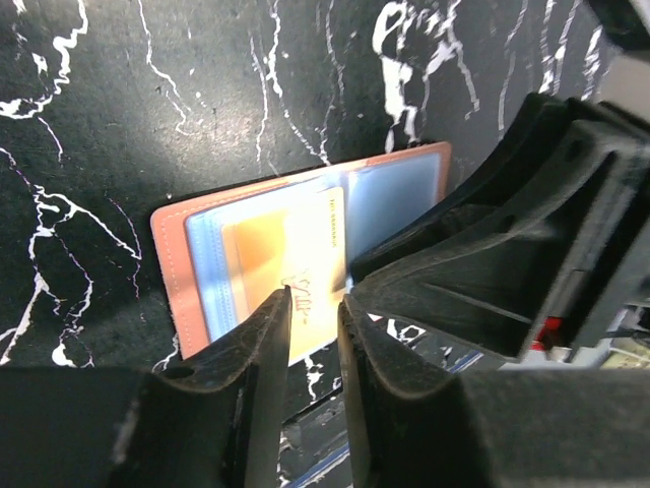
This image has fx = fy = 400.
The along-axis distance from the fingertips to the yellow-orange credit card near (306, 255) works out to 3.5 cm.
